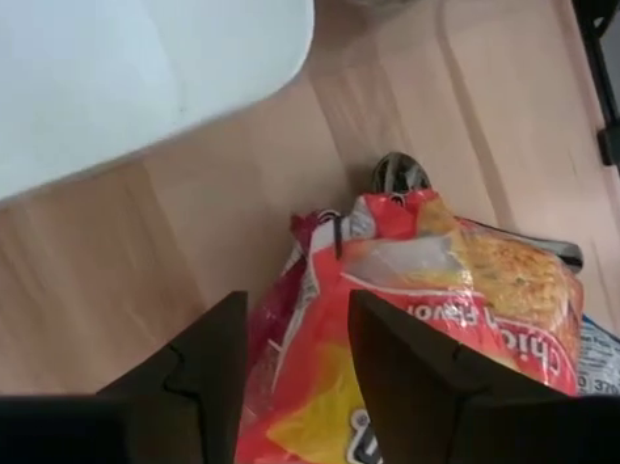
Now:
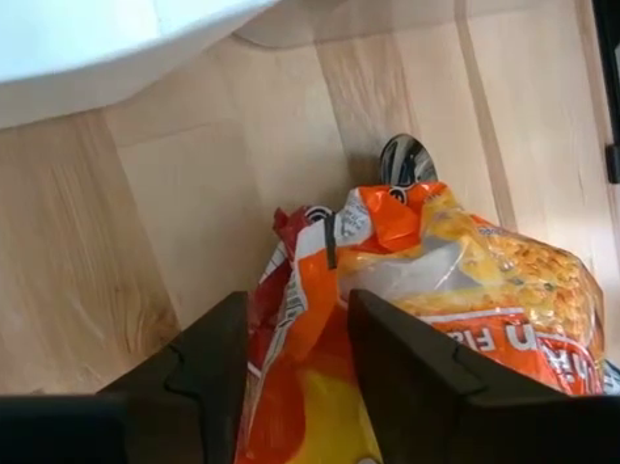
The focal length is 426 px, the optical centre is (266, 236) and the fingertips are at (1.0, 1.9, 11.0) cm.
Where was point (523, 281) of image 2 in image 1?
[499, 276]
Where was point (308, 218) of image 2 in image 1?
[320, 220]
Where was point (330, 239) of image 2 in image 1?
[338, 235]
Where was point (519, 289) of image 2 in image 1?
[495, 282]
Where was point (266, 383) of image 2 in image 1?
[287, 355]
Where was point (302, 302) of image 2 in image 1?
[315, 288]
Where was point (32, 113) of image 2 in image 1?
[93, 172]
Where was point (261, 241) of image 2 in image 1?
[279, 242]
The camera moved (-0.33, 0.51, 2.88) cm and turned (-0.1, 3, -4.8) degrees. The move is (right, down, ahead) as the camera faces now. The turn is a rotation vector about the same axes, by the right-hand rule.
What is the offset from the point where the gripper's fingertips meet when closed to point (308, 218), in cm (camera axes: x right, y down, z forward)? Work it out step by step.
Same point in image 1: (320, 220)
Lens distortion: small
With the camera's turn undone = (320, 220) rotated by (0.1, -3, 4.8) degrees = (299, 223)
Parallax in x = 299 − 308 = -9 px, too small to triangulate
Estimated depth ≈ 12.4 cm
Right of the camera = (x − centre x) × depth ÷ focal length = (308 − 266) × 12.4 ÷ 426 = 1.2 cm
Down from the camera = (y − centre y) × depth ÷ focal length = (218 − 236) × 12.4 ÷ 426 = -0.5 cm
From the fingertips = (right, down, depth) − fingertips = (1.2, -0.5, 12.4) − (1.0, 1.9, 11.0) = (0.2, -2.4, 1.4) cm
Between the fingers? no
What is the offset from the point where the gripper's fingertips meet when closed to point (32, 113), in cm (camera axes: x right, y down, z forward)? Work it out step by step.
Same point in image 1: (93, 172)
Lens distortion: small
With the camera's turn undone = (93, 172) rotated by (0.1, -3, 4.8) degrees = (73, 154)
Parallax in x = 73 − 32 = 41 px
Pixels from centre = 73 − 266 = -193 px
Depth = (focal length × move right − pixels from centre × move ahead) ÷ parallax = (426 × (-0.33) − (-193) × 2.88) ÷ 41 = (-140.58 − (-555.84)) ÷ 41 = 415.26 ÷ 41 = 10.1 cm
Right of the camera = (x − centre x) × depth ÷ focal length = (32 − 266) × 10.1 ÷ 426 = -5.5 cm
Down from the camera = (y − centre y) × depth ÷ focal length = (113 − 236) × 10.1 ÷ 426 = -2.9 cm
From the fingertips = (right, down, depth) − fingertips = (-5.5, -2.9, 10.1) − (1.0, 1.9, 11.0) = (-6.5, -4.8, -0.9) cm
Between the fingers? no
